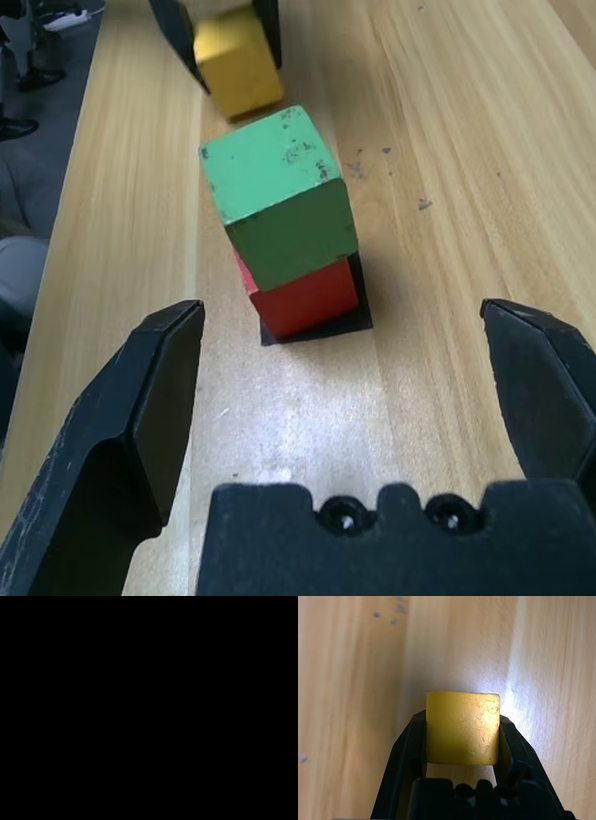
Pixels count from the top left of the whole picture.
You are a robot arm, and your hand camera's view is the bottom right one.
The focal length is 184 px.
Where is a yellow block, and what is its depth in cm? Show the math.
Location: (462, 727)
Edge pixels: (460, 764), (464, 692)
Apparent size = √((464 − 460)² + (764 − 692)²) = 72 px
Physical size ≈ 3.7 cm
Distance = focal length × physical size / apparent size = 184 × 3.7 / 72 = 9.5 cm
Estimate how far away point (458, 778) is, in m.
0.134
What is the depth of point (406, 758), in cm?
7.8
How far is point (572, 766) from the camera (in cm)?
13.1
